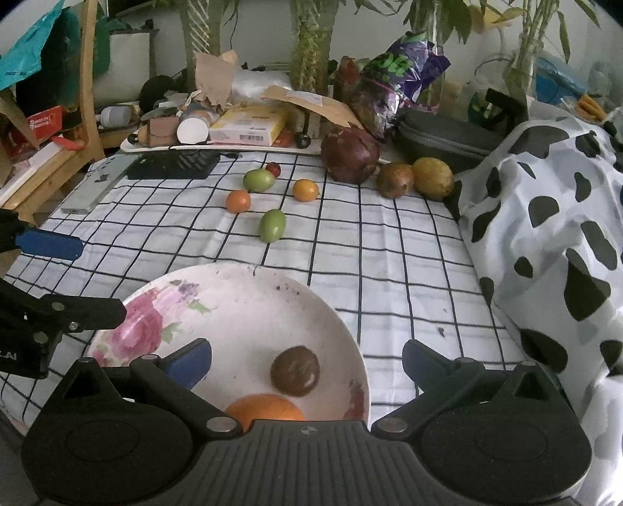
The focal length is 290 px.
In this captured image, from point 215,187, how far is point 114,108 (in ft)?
2.429

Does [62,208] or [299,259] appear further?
[62,208]

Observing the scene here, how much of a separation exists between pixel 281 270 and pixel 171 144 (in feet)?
1.071

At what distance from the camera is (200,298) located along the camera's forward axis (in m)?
0.228

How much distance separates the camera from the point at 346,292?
25.5 centimetres

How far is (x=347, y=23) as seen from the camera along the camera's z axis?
0.709 metres

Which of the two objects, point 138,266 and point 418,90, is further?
point 418,90

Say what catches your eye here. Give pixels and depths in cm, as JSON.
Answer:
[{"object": "dark brown fruit", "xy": [295, 371], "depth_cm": 18.1}, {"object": "large dark red fruit", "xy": [350, 155], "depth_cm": 33.5}, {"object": "cow-print cloth", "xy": [545, 218], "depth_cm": 24.9}, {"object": "white floral plate", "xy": [249, 308], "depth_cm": 22.7}, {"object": "cluttered tray", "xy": [217, 146], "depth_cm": 40.5}]

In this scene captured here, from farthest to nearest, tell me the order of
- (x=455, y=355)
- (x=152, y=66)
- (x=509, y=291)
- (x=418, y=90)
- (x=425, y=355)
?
(x=152, y=66), (x=418, y=90), (x=509, y=291), (x=455, y=355), (x=425, y=355)

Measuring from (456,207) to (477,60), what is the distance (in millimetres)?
849

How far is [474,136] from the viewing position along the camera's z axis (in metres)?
0.358

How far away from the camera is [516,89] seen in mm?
368

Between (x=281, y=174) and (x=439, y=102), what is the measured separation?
0.360 metres

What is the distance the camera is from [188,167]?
1.231 ft

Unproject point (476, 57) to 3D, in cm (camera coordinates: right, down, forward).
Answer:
(59.1, -75.0, 68.9)

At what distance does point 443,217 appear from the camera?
0.337m

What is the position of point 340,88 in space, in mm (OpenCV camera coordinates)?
(95, -524, 720)

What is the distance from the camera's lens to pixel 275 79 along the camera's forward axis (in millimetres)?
470
